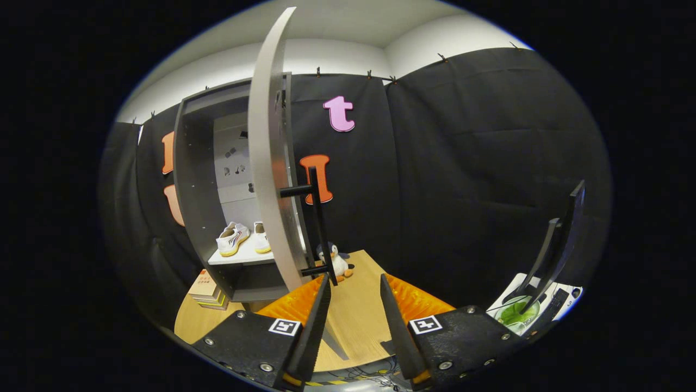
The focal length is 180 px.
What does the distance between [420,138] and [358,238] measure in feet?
2.789

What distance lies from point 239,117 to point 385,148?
900mm

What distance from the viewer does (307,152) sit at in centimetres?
99.3

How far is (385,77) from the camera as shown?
3.516 ft

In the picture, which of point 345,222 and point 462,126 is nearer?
point 462,126

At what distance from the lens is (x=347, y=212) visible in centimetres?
113.4

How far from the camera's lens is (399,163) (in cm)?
117.5

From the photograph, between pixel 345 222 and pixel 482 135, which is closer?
pixel 482 135

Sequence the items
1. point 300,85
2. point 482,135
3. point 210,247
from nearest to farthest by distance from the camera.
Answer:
point 210,247 < point 482,135 < point 300,85

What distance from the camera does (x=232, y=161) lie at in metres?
0.617

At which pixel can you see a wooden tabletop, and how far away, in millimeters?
[353,316], 517 millimeters

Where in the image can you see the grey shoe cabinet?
[198,190]

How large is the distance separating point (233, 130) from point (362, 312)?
3.246ft

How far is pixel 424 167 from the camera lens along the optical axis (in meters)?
0.997

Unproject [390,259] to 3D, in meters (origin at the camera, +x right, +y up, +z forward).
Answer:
(0.292, -0.496, 1.289)

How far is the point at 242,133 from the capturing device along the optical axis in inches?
24.11

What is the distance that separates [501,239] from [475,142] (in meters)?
0.533

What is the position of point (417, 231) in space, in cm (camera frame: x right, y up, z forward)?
(43.5, -21.5, 113.3)

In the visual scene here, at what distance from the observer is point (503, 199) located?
0.568 m
